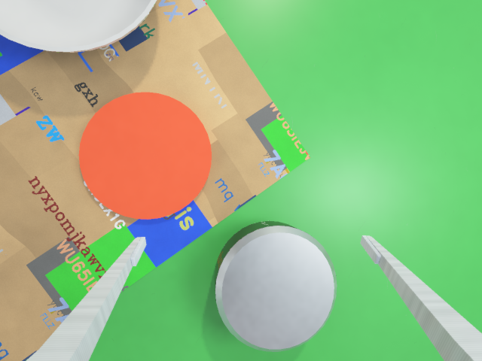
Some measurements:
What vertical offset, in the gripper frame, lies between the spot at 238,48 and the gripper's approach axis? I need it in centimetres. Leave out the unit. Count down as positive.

-8.4

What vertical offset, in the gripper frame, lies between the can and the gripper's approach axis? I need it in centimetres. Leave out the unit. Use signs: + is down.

6.3

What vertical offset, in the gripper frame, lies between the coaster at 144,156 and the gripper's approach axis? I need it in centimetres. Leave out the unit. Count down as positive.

-1.0

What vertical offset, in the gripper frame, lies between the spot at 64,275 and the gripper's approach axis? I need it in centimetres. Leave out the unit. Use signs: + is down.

6.8

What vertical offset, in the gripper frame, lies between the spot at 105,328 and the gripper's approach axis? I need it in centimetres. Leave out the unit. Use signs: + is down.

10.5

